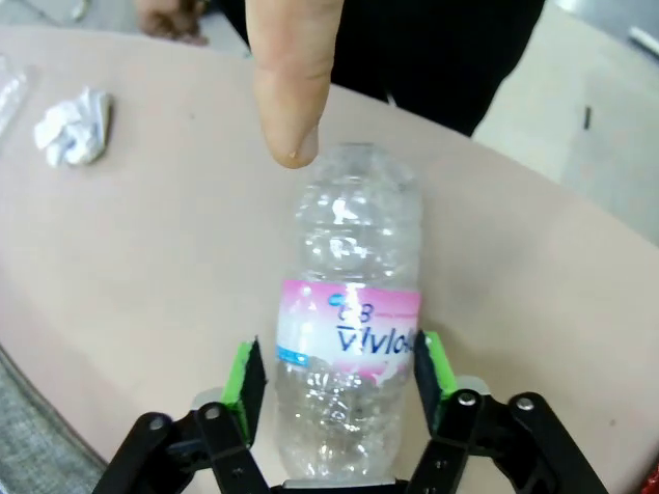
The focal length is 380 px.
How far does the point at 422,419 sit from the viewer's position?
16.5 centimetres

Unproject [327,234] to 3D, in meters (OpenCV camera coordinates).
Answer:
(-0.001, -0.004, 0.131)

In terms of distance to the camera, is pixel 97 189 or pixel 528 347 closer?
pixel 528 347

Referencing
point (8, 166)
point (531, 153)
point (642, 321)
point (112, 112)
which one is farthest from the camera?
point (531, 153)

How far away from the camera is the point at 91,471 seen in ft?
0.61

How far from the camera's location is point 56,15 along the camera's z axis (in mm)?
1256

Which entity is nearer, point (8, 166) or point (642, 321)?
point (642, 321)

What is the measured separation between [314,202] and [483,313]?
3.75 inches

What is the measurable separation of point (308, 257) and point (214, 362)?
0.10 meters

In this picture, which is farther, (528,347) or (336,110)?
(336,110)

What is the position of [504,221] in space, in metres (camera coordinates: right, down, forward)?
(0.084, -0.012, 0.169)

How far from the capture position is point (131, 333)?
0.662ft

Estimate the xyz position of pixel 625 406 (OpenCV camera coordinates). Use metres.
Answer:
(0.155, 0.082, 0.142)

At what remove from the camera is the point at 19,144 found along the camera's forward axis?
25.4 cm

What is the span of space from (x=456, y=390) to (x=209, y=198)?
159 mm

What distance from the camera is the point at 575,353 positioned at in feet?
0.50

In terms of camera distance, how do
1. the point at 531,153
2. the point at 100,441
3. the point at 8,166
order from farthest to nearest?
the point at 531,153, the point at 8,166, the point at 100,441

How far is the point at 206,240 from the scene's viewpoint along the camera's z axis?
19.8 centimetres

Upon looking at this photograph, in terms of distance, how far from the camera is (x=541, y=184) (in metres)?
0.17

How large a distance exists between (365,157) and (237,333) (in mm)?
112

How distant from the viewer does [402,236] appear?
0.429ft

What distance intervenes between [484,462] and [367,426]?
0.08 m

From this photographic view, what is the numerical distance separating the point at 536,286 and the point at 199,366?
177 millimetres
